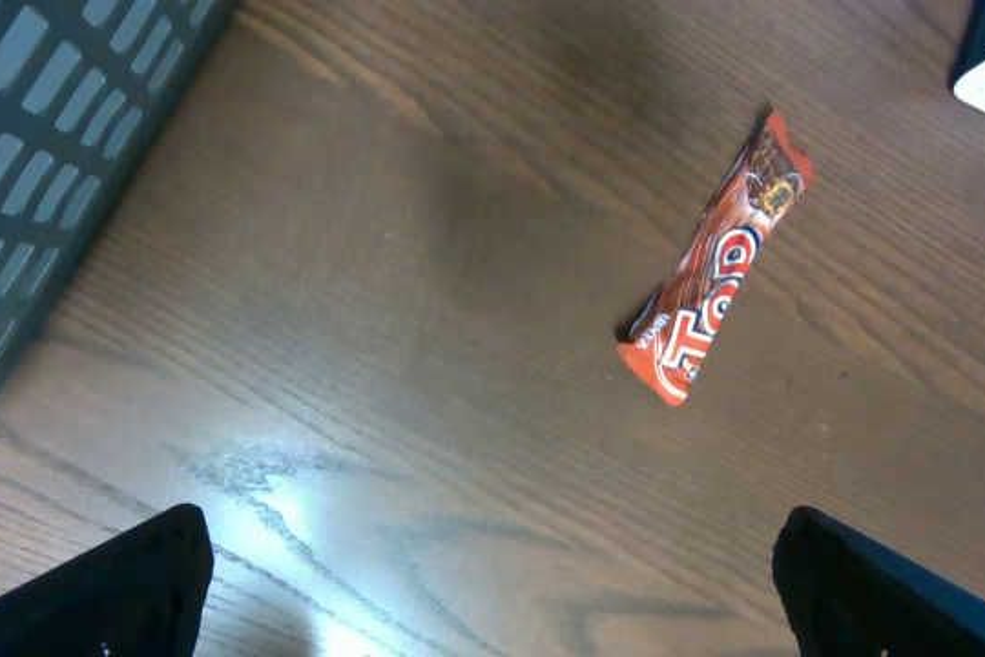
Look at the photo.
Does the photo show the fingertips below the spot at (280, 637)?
No.
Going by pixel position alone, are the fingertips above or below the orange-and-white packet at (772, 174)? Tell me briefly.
The fingertips appear below the orange-and-white packet at (772, 174) in the shot.
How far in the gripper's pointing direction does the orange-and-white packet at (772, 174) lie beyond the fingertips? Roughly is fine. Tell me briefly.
12 in.
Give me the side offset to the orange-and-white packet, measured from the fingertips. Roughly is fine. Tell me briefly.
It's 7 in right.
